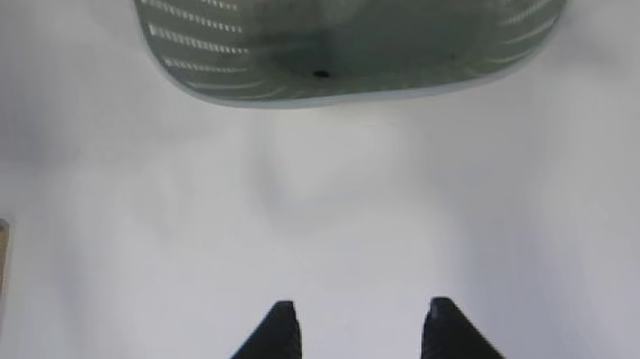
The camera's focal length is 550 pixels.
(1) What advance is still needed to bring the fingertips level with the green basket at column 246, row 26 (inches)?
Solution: 7.3 inches
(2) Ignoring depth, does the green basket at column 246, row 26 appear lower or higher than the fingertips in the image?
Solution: higher
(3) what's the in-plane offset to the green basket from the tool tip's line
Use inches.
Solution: left: 2.0 inches, up: 1.5 inches
